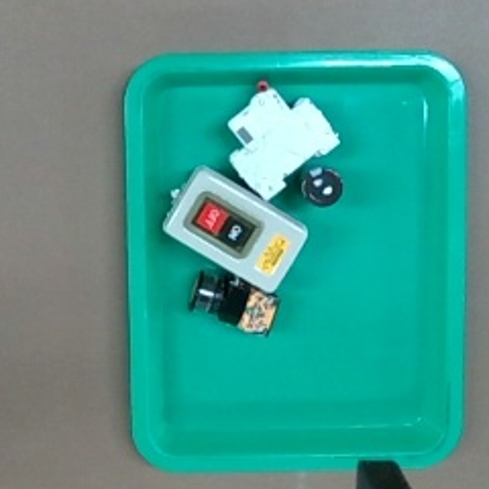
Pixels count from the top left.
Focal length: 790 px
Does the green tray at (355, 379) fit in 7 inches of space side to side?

no

